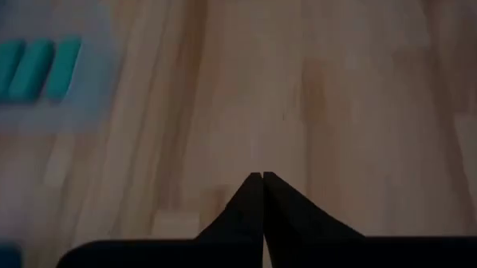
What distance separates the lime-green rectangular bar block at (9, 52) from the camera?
29.5 cm

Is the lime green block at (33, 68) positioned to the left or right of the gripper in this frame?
Left

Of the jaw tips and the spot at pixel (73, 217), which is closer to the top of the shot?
The jaw tips

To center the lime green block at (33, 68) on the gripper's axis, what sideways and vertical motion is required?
Left: 24.1 cm, then up: 3.1 cm

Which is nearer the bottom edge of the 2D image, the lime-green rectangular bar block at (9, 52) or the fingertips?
The fingertips

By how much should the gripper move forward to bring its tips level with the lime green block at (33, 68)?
19.7 cm

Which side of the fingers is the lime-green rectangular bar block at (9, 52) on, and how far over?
Left: 27.5 cm

